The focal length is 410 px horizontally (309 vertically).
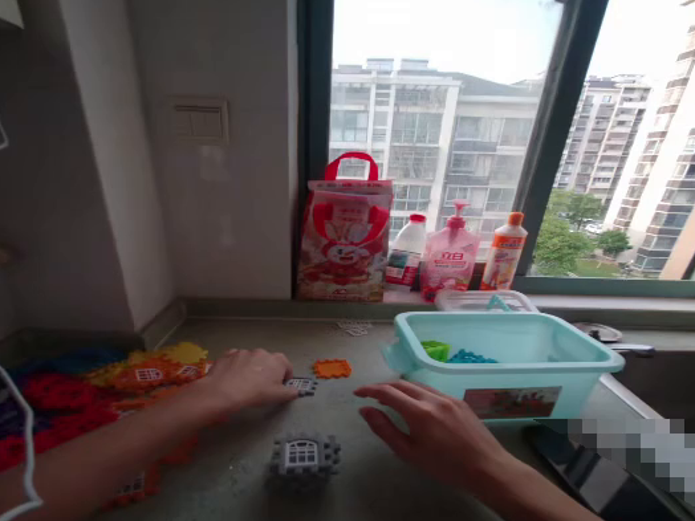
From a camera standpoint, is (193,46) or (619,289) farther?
(619,289)

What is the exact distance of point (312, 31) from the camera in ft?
2.310

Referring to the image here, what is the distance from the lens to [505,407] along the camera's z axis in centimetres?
46.4

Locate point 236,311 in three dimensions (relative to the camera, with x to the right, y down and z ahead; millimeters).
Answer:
(-216, 132, 780)

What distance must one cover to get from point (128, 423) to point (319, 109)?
694 millimetres

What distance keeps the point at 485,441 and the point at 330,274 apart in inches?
18.37

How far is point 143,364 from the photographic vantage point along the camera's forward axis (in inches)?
22.21

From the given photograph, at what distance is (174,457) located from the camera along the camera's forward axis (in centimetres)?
39.9

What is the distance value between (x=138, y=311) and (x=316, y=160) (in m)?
0.472

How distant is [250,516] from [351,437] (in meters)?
0.150

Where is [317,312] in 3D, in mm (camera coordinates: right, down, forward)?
(-60, 136, 794)

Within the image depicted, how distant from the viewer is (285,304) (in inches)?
31.05

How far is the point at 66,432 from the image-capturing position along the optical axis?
43.1cm

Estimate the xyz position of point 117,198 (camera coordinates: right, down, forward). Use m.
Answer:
(-0.312, -0.109, 0.560)

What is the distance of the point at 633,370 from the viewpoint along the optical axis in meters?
0.766

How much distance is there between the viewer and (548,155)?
0.799 meters

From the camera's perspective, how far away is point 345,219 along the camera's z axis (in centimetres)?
70.1

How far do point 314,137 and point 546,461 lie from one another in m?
0.727

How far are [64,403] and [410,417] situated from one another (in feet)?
1.361
